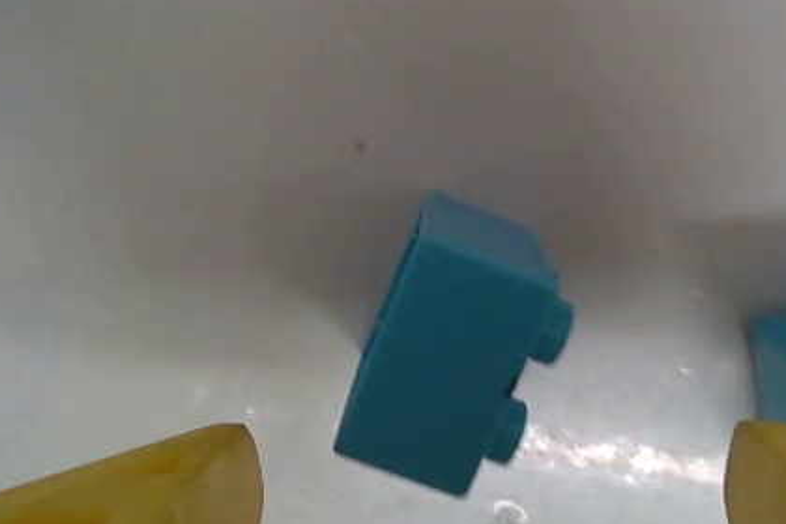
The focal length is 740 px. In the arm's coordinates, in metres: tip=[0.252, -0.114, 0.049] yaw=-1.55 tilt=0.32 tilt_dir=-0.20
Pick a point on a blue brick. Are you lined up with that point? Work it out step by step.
Blue brick: at (451, 347)
Where the gripper would land: (491, 454)
Gap right in the picture ≈ -0.006 m
Gap up in the picture ≈ 0.015 m
Picture right, in the arm's axes = (cos(yaw), sin(yaw)) = (cos(-1.55), sin(-1.55)) = (0.021, -1.000)
Picture up, in the arm's axes = (-sin(yaw), cos(yaw)) = (1.000, 0.021)
Move = gap right × picture right + gap up × picture up = -0.006 × (0.021, -1.000) + 0.015 × (1.000, 0.021) = (0.015, 0.006) m
Goal = tip + move = (0.252, -0.114) + (0.015, 0.006) = (0.267, -0.108) m
Length of the move = √(0.015² + 0.006²) = 0.016 m
Lined up (within 0.02 m)? 0.016 < 0.02, so yes
